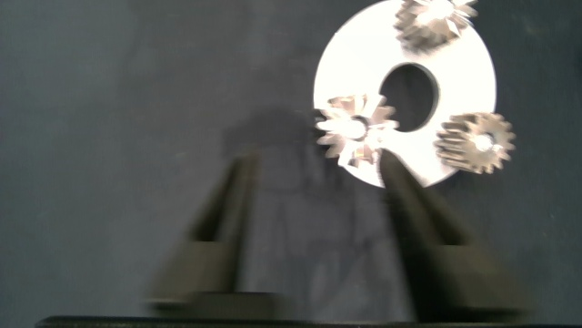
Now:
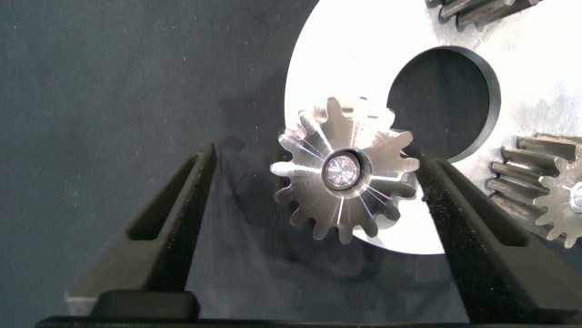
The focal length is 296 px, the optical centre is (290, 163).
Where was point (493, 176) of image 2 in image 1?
[438, 139]
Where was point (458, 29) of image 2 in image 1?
[416, 54]
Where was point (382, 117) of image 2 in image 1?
[377, 99]
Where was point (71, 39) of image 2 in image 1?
[193, 57]
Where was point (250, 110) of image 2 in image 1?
[297, 100]
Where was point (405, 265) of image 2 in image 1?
hidden
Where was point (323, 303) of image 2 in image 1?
[340, 225]
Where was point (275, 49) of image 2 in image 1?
[312, 64]
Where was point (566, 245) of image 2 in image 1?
[478, 172]
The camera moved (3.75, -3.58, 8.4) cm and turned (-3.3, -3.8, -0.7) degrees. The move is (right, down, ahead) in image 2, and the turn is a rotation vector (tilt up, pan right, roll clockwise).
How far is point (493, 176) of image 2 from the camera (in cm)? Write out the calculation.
In image 1: (438, 139)
Lens distortion: small
With the camera's turn undone = (438, 139) rotated by (3.3, 3.8, 0.7) degrees = (465, 123)
Disparity in y = 123 - 176 = -53 px
Pixels from centre = 123 - 163 = -40 px
Depth = (focal length · move down - pixels from centre · move ahead) / disparity = (296 · (-3.58) - (-40) · 8.4) / (-53) = (-1059.68 - (-336)) / (-53) = -723.68 / (-53) = 13.7 cm
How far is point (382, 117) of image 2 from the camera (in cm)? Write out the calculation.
In image 1: (377, 99)
Lens distortion: small
With the camera's turn undone = (377, 99) rotated by (3.3, 3.8, 0.7) degrees = (401, 80)
Disparity in y = 80 - 117 = -37 px
Pixels from centre = 80 - 163 = -83 px
Depth = (focal length · move down - pixels from centre · move ahead) / disparity = (296 · (-3.58) - (-83) · 8.4) / (-37) = (-1059.68 - (-697.2)) / (-37) = -362.48 / (-37) = 9.8 cm
